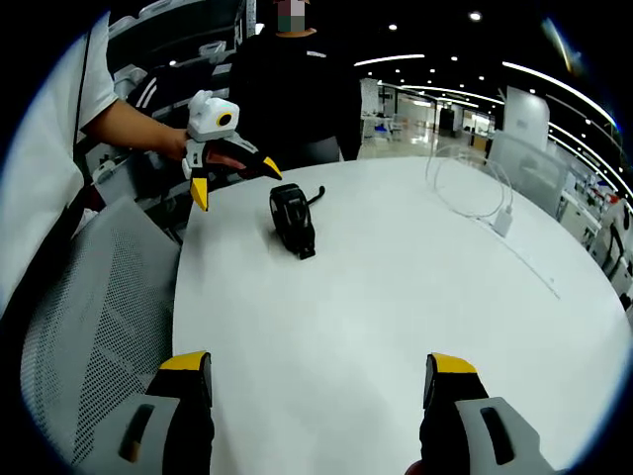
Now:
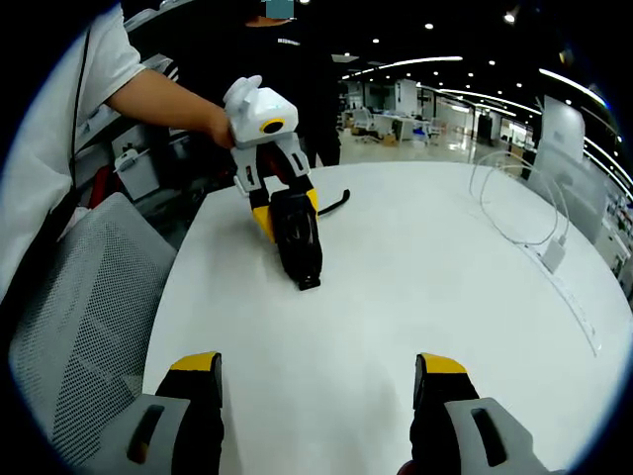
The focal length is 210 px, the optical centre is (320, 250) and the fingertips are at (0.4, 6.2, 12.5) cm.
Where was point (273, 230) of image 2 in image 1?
[273, 215]
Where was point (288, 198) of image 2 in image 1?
[287, 191]
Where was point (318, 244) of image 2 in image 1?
[311, 226]
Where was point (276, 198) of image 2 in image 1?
[277, 192]
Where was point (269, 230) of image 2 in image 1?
[270, 218]
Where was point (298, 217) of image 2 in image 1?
[297, 203]
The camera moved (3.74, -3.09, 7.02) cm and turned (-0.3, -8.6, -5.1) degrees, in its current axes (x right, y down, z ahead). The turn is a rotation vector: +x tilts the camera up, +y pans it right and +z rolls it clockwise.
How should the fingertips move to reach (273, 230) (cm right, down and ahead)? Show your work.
Same point in image 1: (273, 215)
Lens distortion: small
With the camera's turn undone = (273, 215) rotated by (0.3, 8.6, 5.1) degrees = (308, 212)
Shift in x = 308 - 273 = 35 px
Pixels from centre = 308 - 320 = -12 px
Depth = (focal length × move right - pixels from centre × move ahead) / shift = (210 × 3.74 - (-12) × 7.02) / 35 = (785.4 - (-84.24)) / 35 = 869.64 / 35 = 24.8 cm
Right of the camera = (x - centre x) × depth / focal length = (273 - 320) × 24.8 / 210 = -5.6 cm
Down from the camera = (y - centre y) × depth / focal length = (230 - 250) × 24.8 / 210 = -2.4 cm
From the fingertips = (right, down, depth) - fingertips = (-5.6, -2.4, 24.8) - (0.4, 6.2, 12.5) = (-6.0, -8.6, 12.3) cm
Is that point where the fingertips would close? no
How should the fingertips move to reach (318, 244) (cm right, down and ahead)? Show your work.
Same point in image 1: (311, 226)
Lens distortion: small
With the camera's turn undone = (311, 226) rotated by (0.3, 8.6, 5.1) degrees = (345, 225)
Shift in x = 345 - 318 = 27 px
Pixels from centre = 345 - 320 = 25 px
Depth = (focal length × move right - pixels from centre × move ahead) / shift = (210 × 3.74 - 25 × 7.02) / 27 = (785.4 - 175.5) / 27 = 609.9 / 27 = 22.6 cm
Right of the camera = (x - centre x) × depth / focal length = (318 - 320) × 22.6 / 210 = -0.2 cm
Down from the camera = (y - centre y) × depth / focal length = (244 - 250) × 22.6 / 210 = -0.6 cm
From the fingertips = (right, down, depth) - fingertips = (-0.2, -0.6, 22.6) - (0.4, 6.2, 12.5) = (-0.6, -6.8, 10.1) cm
Is that point where the fingertips would close? no
